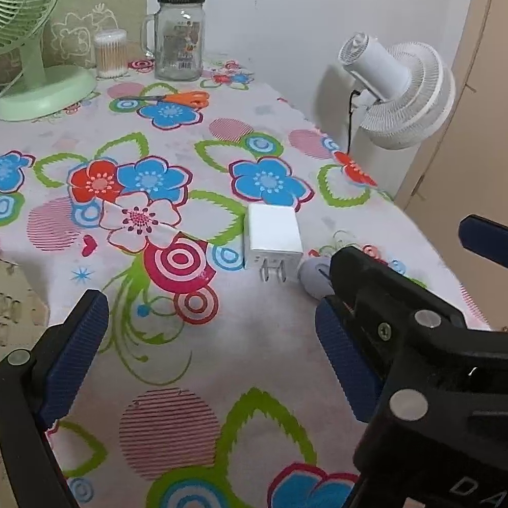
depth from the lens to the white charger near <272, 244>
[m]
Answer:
About 0.21 meters.
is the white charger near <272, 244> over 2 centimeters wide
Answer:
Yes.
